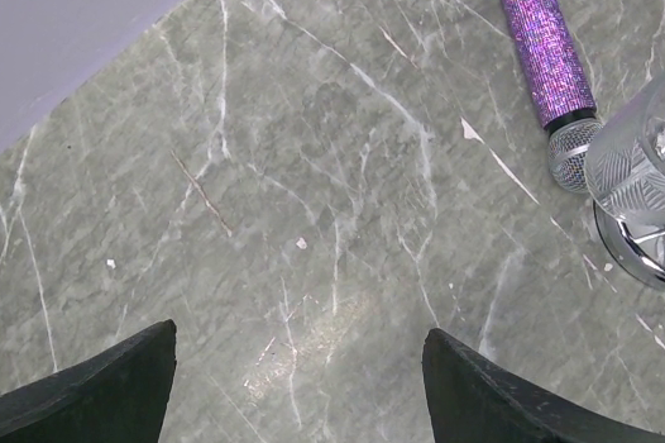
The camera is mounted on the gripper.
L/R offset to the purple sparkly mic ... 19.1 cm to the right
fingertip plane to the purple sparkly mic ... 29.8 cm
